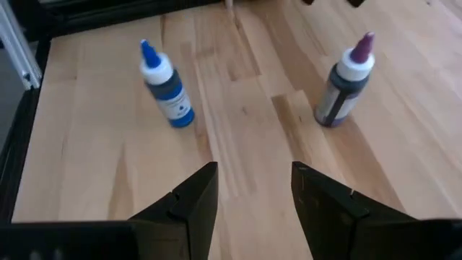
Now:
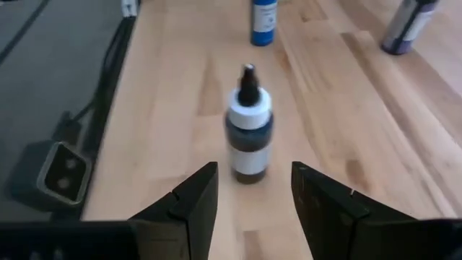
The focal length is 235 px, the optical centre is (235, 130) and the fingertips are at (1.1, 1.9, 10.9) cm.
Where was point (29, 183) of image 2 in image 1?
out of view
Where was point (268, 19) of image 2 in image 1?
[178, 108]
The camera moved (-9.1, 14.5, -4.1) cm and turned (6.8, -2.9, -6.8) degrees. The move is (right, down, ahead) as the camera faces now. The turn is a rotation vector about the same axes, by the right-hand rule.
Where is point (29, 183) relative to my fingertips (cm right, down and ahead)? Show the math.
In image 1: out of view, so can't triangulate
Estimated depth ≈ 16.8 cm
Right of the camera ≈ -15.0 cm
Down from the camera ≈ 3.8 cm
From the fingertips = (right, down, depth) - fingertips = (-15.0, 3.8, 16.8) - (1.1, 1.9, 10.9) = (-16.1, 1.9, 5.9) cm
Between the fingers? no
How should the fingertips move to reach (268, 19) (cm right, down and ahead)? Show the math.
In image 1: (178, 108)
Lens distortion: small
Corrected for the turn = (178, 108) rotated by (-6.8, 2.9, 6.8) degrees = (192, 130)
Disparity in y = 130 - 19 = 111 px
Pixels from centre = 130 - 130 = 0 px
Depth = (focal length · move down - pixels from centre · move ahead) / disparity = (235 · 14.5 - 0 · (-4.1)) / 111 = (3407.5 - 0) / 111 = 3407.5 / 111 = 30.7 cm
Right of the camera ≈ 4.4 cm
Down from the camera ≈ -14.7 cm
From the fingertips = (right, down, depth) - fingertips = (4.4, -14.7, 30.7) - (1.1, 1.9, 10.9) = (3.3, -16.6, 19.8) cm
Between the fingers? no
